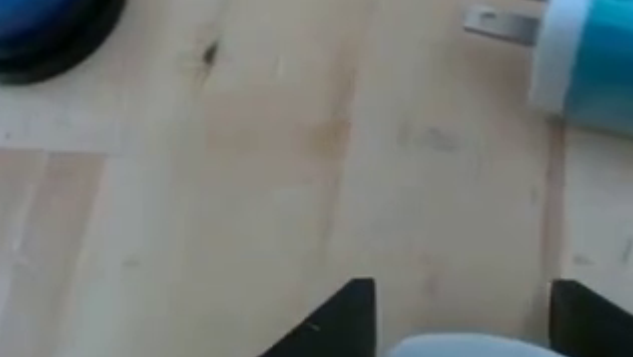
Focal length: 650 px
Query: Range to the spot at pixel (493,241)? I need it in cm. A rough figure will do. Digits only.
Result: 12
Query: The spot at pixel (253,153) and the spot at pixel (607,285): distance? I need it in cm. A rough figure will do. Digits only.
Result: 7
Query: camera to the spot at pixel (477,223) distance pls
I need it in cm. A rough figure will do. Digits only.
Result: 12
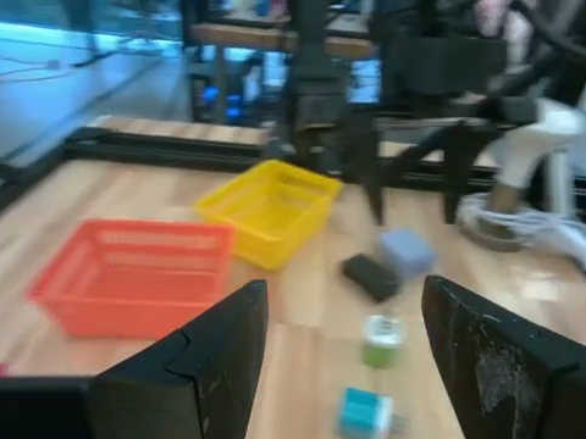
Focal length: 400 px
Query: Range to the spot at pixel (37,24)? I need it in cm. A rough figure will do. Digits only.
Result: 427
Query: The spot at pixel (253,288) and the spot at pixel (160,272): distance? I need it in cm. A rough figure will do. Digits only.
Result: 36
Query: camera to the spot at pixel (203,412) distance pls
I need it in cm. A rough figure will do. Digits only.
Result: 6
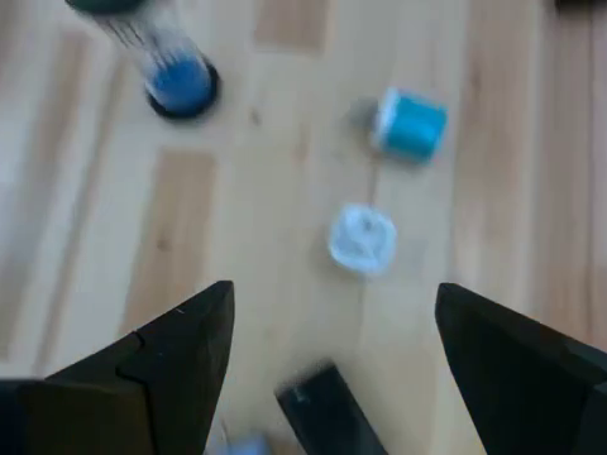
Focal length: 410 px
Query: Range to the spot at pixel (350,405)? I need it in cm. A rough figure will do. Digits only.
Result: 20
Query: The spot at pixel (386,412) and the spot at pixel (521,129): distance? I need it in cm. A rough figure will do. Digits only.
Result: 18
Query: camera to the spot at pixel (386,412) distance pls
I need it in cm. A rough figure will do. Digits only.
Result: 22
